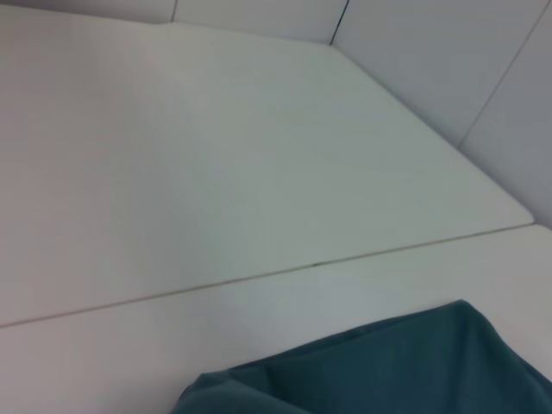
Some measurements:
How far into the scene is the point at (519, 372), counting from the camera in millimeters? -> 506
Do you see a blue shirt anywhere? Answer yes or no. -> Yes
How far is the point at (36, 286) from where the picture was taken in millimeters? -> 408
